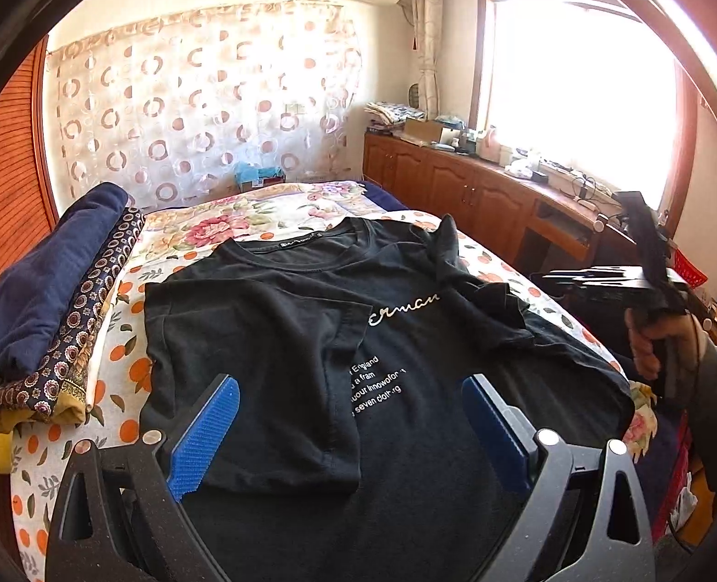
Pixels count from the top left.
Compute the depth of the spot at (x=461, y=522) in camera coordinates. 0.123 metres
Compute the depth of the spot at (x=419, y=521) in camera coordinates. 0.126 metres
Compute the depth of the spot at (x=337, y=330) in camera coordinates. 0.249 metres
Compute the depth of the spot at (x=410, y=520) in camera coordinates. 0.127 metres
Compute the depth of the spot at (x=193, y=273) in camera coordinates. 0.299 metres
